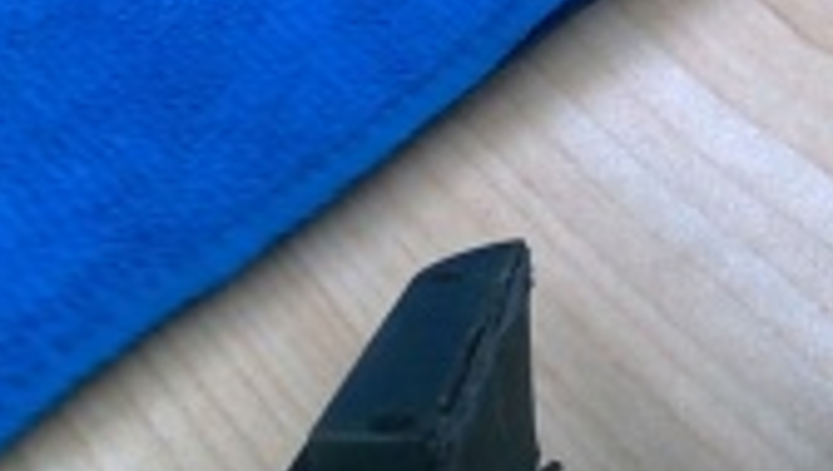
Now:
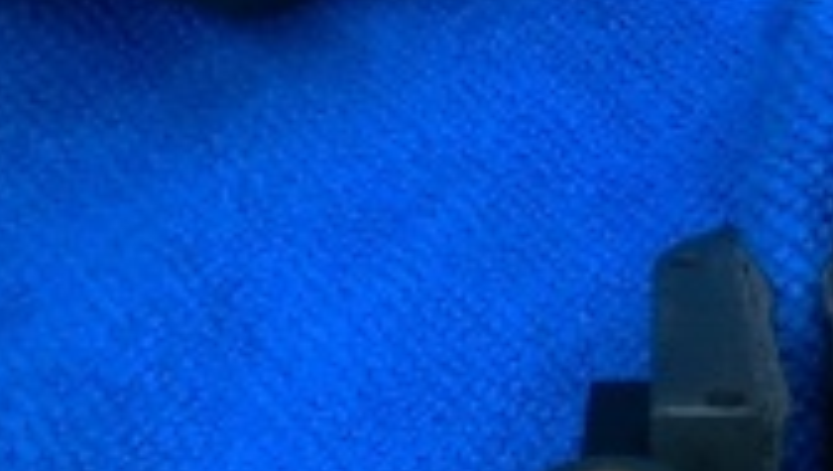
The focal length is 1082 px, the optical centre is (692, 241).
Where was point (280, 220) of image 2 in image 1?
out of view
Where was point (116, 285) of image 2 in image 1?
out of view
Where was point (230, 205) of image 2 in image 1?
out of view
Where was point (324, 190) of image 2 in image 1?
out of view
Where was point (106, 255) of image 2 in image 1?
out of view
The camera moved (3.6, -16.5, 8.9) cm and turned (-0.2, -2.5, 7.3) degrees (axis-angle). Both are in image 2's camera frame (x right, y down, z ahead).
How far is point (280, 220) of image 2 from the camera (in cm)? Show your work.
Same point in image 1: out of view, so can't triangulate
Depth by eye ≈ 10.2 cm
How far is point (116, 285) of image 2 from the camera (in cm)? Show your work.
Same point in image 1: out of view, so can't triangulate
Depth by eye ≈ 9.8 cm
